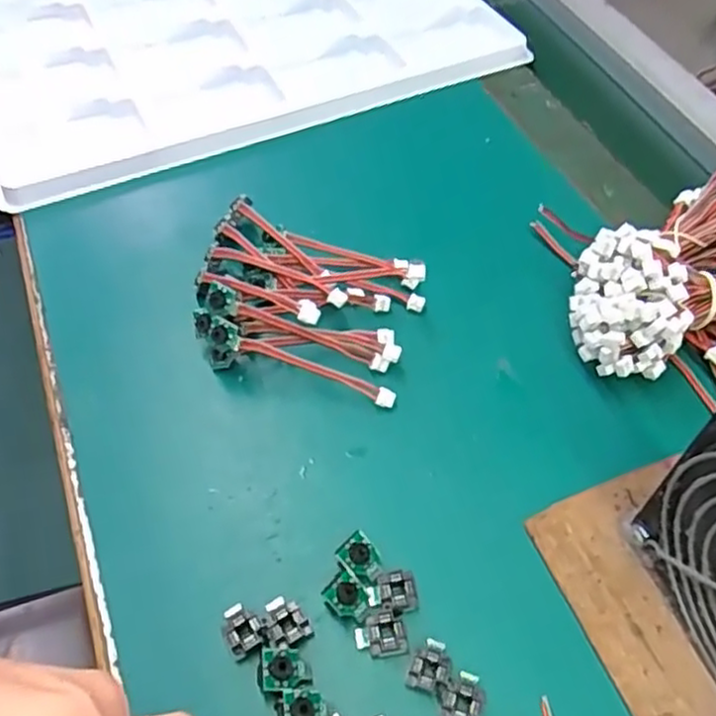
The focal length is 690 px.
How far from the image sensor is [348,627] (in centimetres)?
25.9

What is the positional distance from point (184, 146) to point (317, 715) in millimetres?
319

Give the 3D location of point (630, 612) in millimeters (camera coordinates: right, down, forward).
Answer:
(105, 98, 262)

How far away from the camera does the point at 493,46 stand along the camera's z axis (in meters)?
0.49

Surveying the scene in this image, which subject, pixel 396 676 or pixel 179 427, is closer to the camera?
pixel 396 676

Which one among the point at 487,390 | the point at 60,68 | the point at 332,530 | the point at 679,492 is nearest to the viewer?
the point at 679,492

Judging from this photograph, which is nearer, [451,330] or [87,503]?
[87,503]

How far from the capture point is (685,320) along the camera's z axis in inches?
11.93

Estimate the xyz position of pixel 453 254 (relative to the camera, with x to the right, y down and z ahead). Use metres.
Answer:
(0.057, -0.061, 0.403)

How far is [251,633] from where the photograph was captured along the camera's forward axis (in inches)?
10.03

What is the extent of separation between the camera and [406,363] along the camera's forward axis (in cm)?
33.3

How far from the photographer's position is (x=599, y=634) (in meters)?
0.26

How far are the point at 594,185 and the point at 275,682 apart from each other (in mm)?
326

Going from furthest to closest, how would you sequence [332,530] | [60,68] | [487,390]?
[60,68] > [487,390] > [332,530]

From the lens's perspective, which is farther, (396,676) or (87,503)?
(87,503)

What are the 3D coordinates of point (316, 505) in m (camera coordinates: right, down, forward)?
(-0.017, 0.062, 0.292)

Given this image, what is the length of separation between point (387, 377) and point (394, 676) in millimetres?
132

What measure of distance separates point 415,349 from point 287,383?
6.5cm

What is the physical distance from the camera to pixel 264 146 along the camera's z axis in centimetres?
43.4

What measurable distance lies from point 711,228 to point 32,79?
0.44m

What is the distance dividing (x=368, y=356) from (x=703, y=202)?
0.19 meters

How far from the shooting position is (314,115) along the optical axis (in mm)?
442

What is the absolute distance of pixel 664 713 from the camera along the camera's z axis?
0.24 metres
